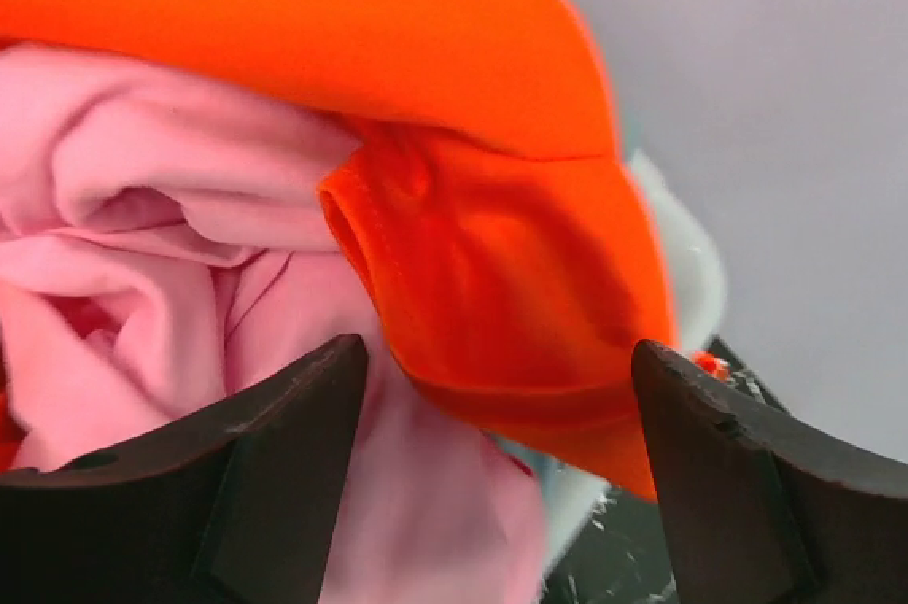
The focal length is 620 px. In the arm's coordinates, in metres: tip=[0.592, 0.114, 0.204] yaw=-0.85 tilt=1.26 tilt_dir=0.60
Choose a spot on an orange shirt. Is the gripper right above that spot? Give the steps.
Orange shirt: pixel (474, 132)
Where the gripper would land: (498, 361)
Offset right in the image ≈ -0.017 m
Offset up in the image ≈ 0.041 m
Image right, in the arm's axes = (cos(yaw), sin(yaw)) = (cos(-0.85), sin(-0.85)) = (0.660, -0.751)
Image up, in the arm's axes = (-sin(yaw), cos(yaw)) = (0.751, 0.660)
Move = offset right × image right + offset up × image up = -0.017 × (0.660, -0.751) + 0.041 × (0.751, 0.660) = (0.020, 0.040) m
Target = tip + move = (0.592, 0.114) + (0.020, 0.040) = (0.612, 0.154) m
Length of the move = √(0.020² + 0.040²) = 0.045 m
Lined up (within 0.02 m)? 0.045 ≥ 0.02, so no
